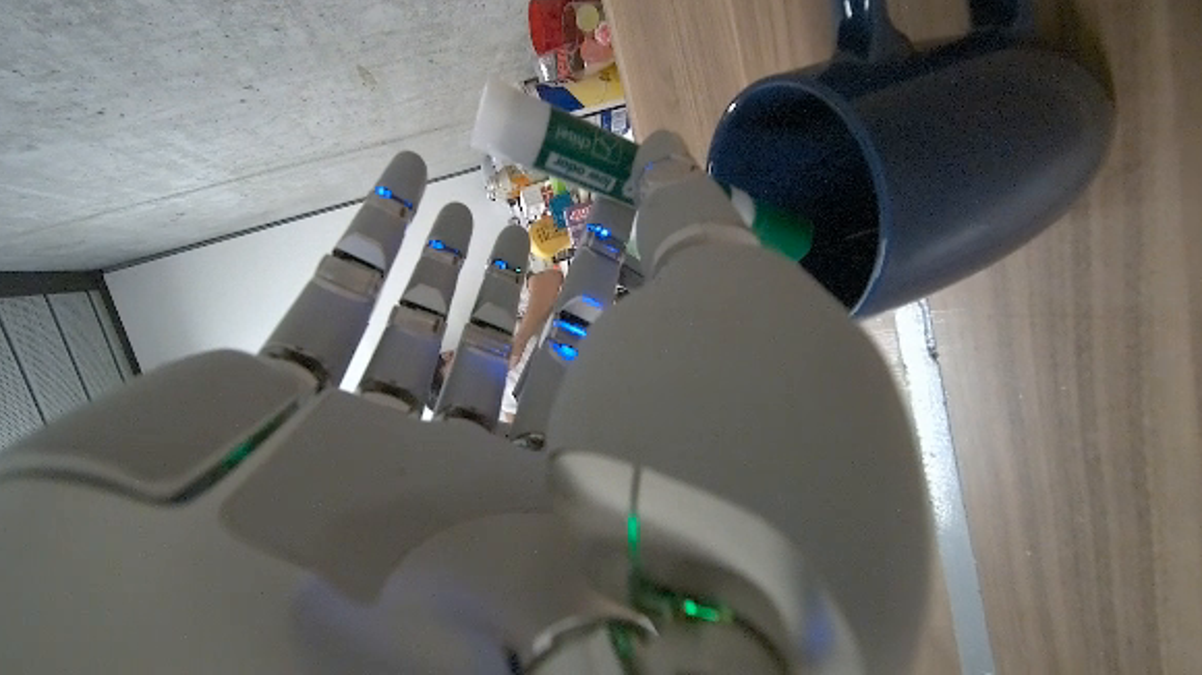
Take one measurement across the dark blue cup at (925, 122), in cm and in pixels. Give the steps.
Physical span ~ 8.6 cm
Endpoints: (837, 34), (1036, 233)
Apparent span = sqrt((1036 - 837)**2 + (233 - 34)**2) = 281 px
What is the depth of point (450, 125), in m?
1.346
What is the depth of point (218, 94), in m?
0.778
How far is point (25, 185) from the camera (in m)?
0.913
